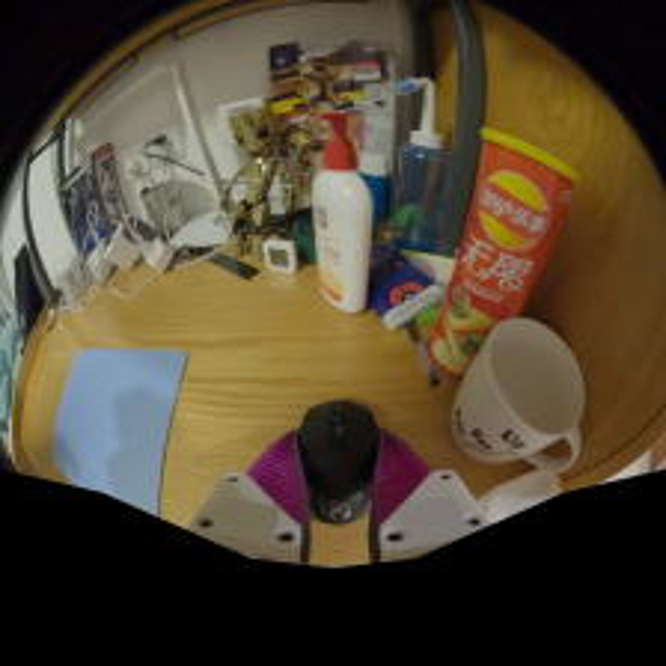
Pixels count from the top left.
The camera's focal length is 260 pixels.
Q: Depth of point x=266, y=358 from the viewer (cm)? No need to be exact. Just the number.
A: 25
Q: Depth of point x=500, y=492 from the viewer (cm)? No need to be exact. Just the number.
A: 12
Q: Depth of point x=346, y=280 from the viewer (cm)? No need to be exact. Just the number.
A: 25
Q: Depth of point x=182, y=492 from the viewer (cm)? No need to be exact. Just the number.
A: 16
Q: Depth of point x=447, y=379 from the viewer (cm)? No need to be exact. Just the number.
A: 23
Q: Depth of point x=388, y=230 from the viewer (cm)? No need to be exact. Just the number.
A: 39
